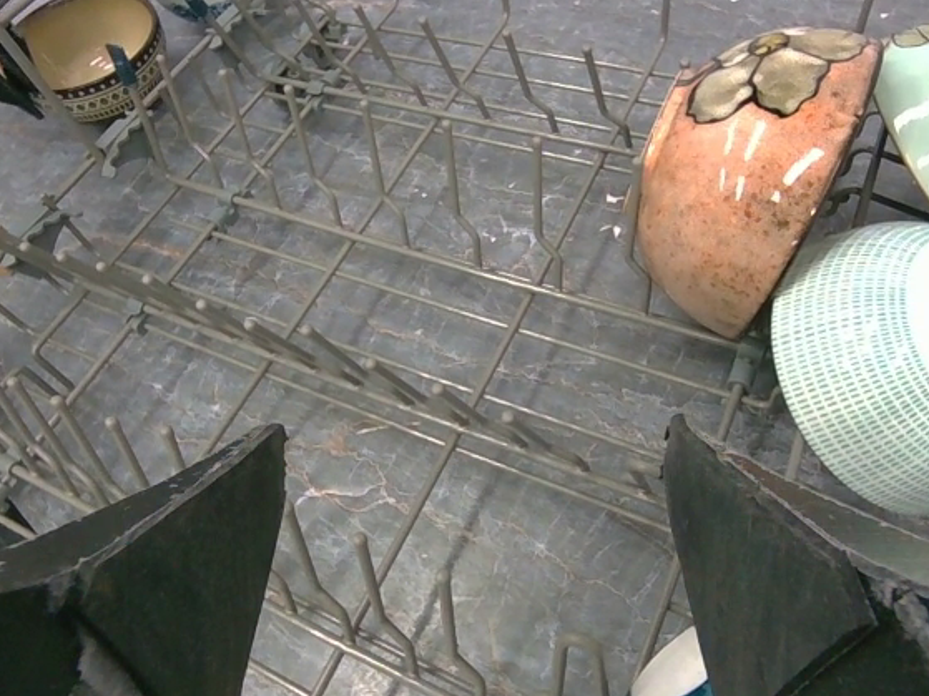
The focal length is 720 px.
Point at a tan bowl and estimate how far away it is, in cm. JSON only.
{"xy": [756, 127], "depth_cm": 24.8}
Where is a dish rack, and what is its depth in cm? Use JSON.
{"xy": [346, 271], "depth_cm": 43.0}
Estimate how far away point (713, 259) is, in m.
0.266
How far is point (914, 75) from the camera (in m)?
0.275
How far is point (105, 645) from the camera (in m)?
0.077
